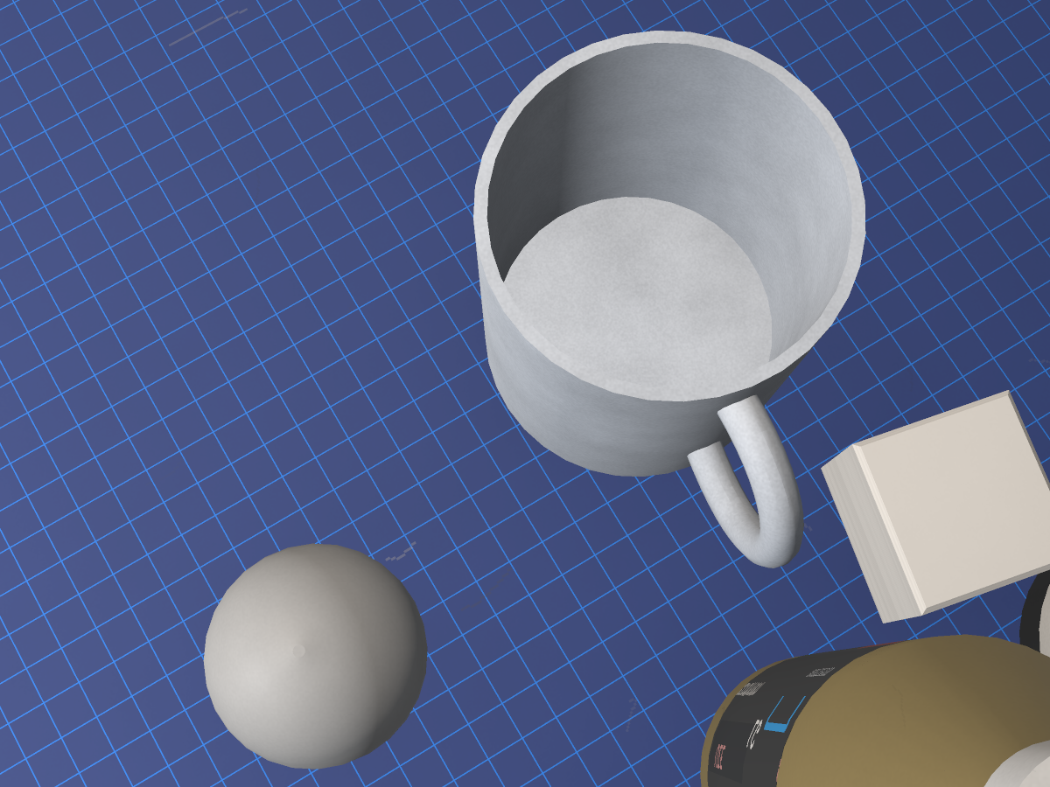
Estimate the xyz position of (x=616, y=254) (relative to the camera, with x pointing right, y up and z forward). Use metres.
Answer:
(0.027, 0.041, 0.396)

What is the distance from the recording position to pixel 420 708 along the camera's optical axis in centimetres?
37.1

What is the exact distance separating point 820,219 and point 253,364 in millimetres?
168

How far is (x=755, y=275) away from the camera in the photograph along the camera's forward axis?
0.395m

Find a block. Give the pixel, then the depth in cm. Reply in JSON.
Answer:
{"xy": [944, 507], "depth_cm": 34.3}

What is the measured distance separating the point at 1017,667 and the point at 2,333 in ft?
0.966

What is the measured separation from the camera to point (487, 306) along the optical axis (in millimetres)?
318

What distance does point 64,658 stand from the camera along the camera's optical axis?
37.4 cm

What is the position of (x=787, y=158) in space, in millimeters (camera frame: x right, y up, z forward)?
(64, 58, 329)

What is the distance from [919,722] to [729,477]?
13.6 centimetres

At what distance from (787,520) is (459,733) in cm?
12.1

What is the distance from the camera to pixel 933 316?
15.60 inches

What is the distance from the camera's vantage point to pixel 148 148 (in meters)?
0.407

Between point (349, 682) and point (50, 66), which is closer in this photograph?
point (349, 682)

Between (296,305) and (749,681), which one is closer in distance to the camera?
(749,681)

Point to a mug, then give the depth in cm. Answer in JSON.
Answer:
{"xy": [667, 263], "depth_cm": 39.5}

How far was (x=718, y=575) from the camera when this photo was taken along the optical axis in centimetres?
37.9

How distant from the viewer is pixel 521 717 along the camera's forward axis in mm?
371

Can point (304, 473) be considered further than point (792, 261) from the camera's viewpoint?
Yes
